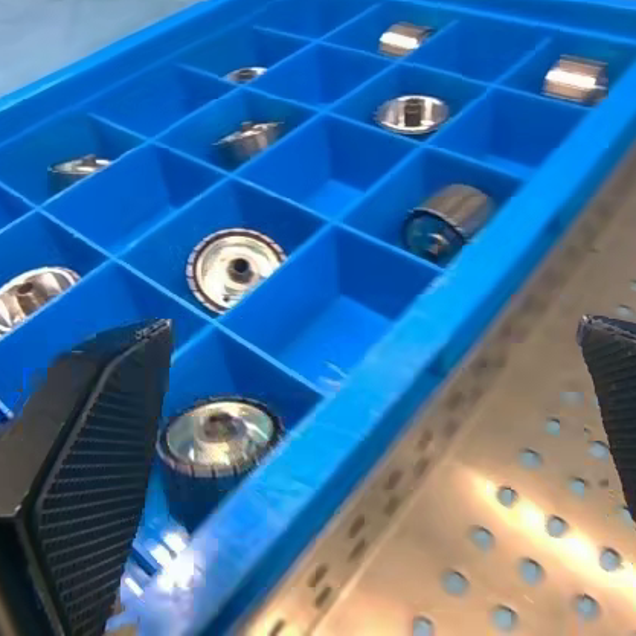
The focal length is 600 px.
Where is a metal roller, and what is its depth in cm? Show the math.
Position in the image: (218, 438)
Edges: (165, 491), (254, 401)
Size in pixels = √((254 − 165)² + (491 − 401)²) = 127 px
Real size ≈ 3.5 cm
Distance from the camera = focal length × real size ÷ size in pixels = 600 × 3.5 ÷ 127 = 16.5 cm
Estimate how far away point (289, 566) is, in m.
0.13
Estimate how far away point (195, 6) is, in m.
0.34
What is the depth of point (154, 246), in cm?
22.4
